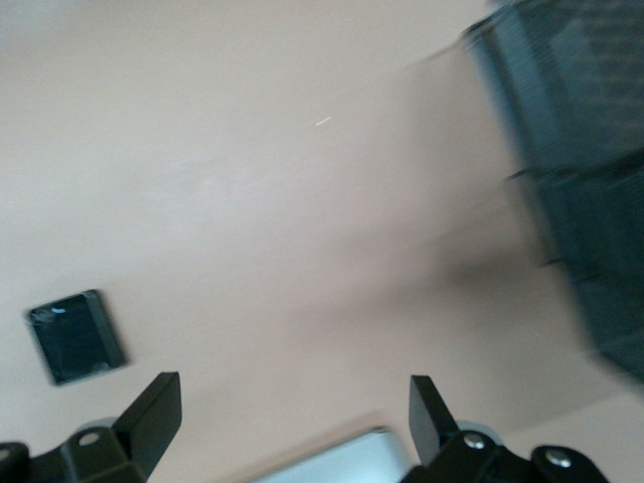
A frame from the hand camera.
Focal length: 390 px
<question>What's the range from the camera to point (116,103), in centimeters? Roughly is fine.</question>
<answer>36 centimeters</answer>
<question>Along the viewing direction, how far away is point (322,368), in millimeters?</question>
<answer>386 millimeters</answer>
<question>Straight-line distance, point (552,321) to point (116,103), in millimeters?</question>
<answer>462 millimeters</answer>
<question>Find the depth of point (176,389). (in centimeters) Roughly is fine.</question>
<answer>15 centimeters</answer>
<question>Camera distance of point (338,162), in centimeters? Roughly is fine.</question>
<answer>36 centimeters</answer>
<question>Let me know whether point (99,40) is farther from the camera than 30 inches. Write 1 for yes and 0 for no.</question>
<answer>0</answer>
